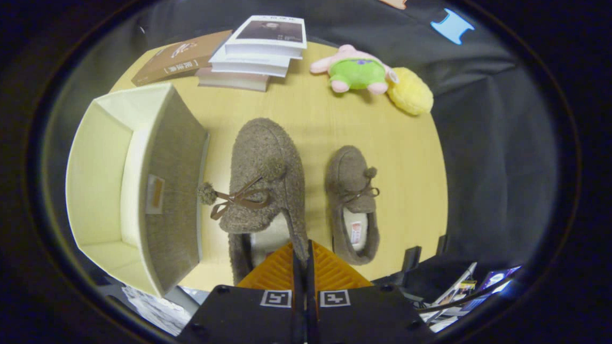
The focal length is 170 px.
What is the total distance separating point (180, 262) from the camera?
14.9 cm

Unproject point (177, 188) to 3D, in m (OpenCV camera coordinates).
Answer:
(-0.161, 0.023, 0.174)

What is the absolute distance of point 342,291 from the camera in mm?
62

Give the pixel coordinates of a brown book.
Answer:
(182, 58)

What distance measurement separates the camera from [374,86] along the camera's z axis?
0.33 m

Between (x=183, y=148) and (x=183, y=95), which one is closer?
(x=183, y=148)

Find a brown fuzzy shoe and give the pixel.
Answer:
[264,159]

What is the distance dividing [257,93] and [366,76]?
245 millimetres

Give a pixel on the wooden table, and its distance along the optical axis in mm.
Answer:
[301, 106], 355 mm

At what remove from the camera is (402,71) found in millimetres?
394

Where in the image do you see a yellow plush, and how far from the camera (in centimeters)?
[412, 92], 37.4 centimeters

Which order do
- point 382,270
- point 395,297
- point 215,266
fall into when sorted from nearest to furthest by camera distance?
point 395,297 → point 215,266 → point 382,270

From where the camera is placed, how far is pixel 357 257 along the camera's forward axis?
0.750 feet

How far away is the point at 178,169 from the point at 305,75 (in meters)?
0.38

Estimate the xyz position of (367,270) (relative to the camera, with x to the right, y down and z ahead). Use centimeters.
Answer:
(13.3, 24.1, 30.3)

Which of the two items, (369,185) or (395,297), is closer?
(395,297)

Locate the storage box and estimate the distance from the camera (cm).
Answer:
(171, 180), 15.8 cm

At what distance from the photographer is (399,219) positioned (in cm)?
35.4

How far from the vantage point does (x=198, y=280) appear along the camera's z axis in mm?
210

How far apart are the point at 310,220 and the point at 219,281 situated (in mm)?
216

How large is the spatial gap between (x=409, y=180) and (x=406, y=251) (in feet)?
0.68

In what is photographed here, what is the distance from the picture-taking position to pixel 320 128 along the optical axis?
1.157 feet
